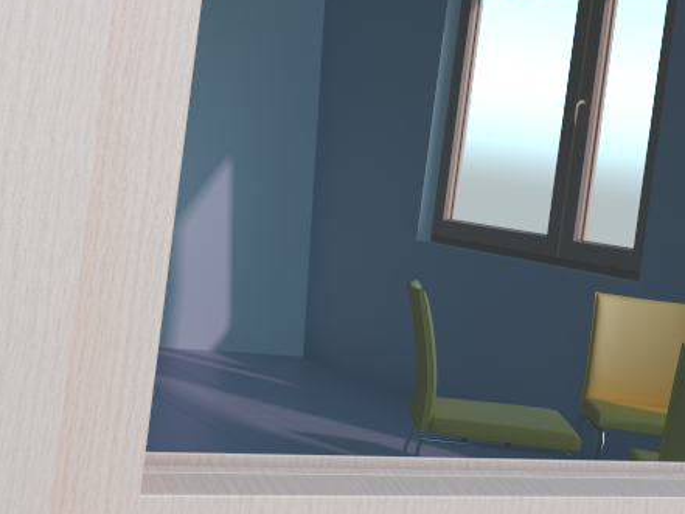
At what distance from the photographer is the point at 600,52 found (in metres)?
5.51

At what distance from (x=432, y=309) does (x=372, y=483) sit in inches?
221

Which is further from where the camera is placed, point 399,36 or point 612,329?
point 399,36

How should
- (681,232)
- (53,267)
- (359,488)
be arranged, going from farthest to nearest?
(681,232), (359,488), (53,267)

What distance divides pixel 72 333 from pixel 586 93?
17.0 feet

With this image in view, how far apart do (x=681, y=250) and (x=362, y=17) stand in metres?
2.58

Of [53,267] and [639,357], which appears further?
[639,357]

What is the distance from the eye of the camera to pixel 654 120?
17.1 feet

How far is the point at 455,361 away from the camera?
608 centimetres

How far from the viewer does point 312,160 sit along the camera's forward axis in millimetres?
7281

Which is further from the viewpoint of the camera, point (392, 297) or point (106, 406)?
point (392, 297)

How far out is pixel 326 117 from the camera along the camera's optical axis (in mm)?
7216

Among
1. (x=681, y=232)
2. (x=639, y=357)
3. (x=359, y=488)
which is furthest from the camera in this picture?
(x=681, y=232)

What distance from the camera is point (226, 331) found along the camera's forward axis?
7.02 meters

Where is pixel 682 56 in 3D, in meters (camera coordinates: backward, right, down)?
(-5.04, 1.22, -0.72)

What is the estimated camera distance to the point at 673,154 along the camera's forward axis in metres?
5.04

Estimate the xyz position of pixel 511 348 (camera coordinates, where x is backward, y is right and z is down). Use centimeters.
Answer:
(-575, 69, 38)

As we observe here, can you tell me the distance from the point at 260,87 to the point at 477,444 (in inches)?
151

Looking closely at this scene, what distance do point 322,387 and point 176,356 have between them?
79 cm

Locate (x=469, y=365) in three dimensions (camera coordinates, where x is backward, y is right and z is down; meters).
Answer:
(-5.98, 0.54, 0.46)

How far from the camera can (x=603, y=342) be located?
4.44 metres

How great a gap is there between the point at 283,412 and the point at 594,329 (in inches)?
60.7

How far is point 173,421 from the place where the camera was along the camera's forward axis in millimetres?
5017
